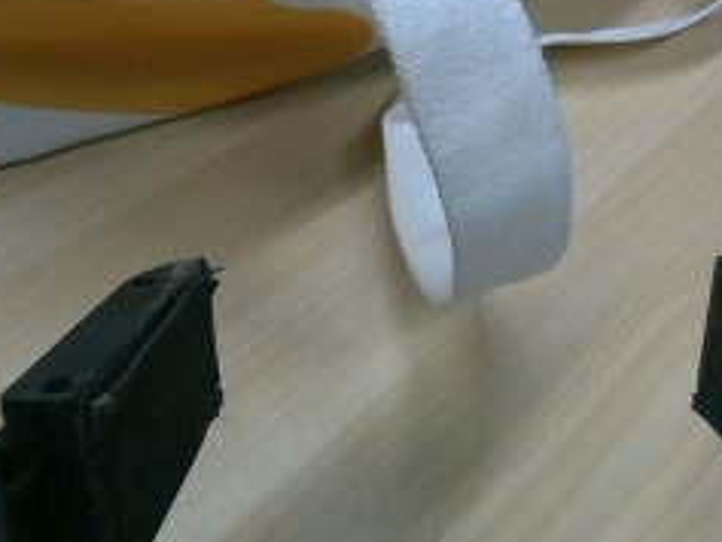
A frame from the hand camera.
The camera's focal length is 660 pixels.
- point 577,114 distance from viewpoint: 20.3 cm
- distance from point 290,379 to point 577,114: 12.4 cm
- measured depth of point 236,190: 17.7 cm
